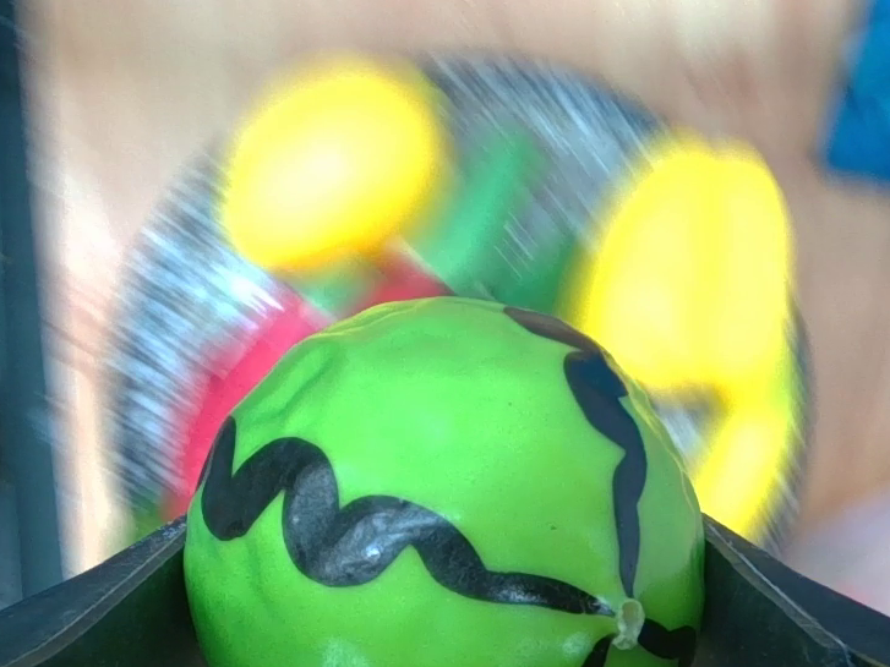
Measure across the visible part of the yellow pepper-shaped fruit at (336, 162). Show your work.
Actual size: about 8.1 cm
Opposite edges: (222, 195), (445, 131)
Apparent size = sqrt((445 - 222)^2 + (195 - 131)^2) = 232 px
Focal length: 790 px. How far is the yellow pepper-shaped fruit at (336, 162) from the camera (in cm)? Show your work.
Depth = focal length * actual size / apparent size = 790 * 8.1 / 232 = 27.6 cm
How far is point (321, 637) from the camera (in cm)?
9.7
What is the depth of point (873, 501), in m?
0.33
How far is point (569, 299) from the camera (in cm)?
28.8
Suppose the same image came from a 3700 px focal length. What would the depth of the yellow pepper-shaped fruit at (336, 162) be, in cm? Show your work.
Depth = focal length * actual size / apparent size = 3700 * 8.1 / 232 = 129.2 cm
